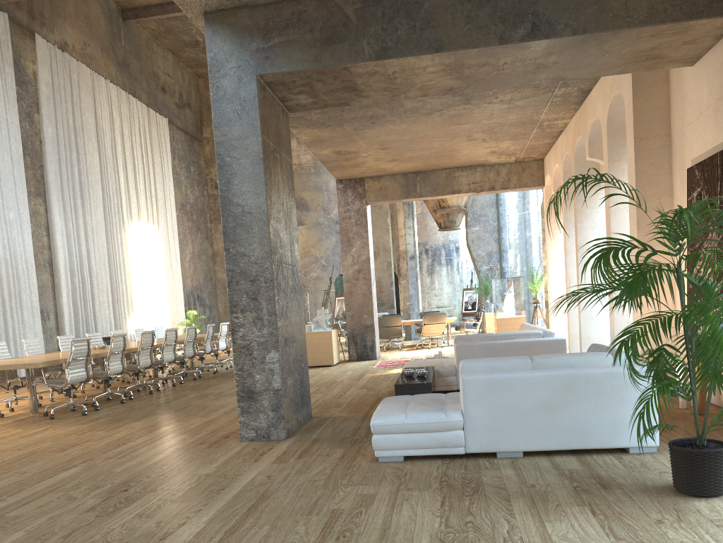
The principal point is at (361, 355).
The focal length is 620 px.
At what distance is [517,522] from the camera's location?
324cm

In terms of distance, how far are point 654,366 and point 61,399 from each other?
30.7ft

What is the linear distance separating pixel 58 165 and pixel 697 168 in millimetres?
15761

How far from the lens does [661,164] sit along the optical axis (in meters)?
6.72

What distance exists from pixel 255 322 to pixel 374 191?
8074 mm

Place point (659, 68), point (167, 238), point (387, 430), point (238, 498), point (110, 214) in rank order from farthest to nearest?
point (167, 238), point (110, 214), point (659, 68), point (387, 430), point (238, 498)

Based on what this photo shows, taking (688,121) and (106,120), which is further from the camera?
(106,120)

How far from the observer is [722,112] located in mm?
5450

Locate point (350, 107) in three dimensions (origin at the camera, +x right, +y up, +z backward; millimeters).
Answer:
(-148, 3346, -8371)

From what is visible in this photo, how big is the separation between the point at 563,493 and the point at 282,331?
3.09 metres

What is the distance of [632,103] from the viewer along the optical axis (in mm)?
6700

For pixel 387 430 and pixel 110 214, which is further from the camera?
pixel 110 214

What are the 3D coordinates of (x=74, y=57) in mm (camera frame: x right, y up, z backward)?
(-8235, 8535, -17802)

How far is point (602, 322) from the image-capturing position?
991 centimetres

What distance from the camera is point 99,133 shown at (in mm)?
18507

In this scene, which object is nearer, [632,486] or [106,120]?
[632,486]

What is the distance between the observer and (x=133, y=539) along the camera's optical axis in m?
3.38

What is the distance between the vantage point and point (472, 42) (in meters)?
5.21

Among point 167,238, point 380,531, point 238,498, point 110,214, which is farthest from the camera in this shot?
point 167,238

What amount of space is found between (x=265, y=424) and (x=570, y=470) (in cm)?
281

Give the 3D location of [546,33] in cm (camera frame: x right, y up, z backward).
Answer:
(152, 265, -512)

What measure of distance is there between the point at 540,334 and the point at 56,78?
15.4 meters

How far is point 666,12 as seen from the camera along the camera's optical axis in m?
4.99
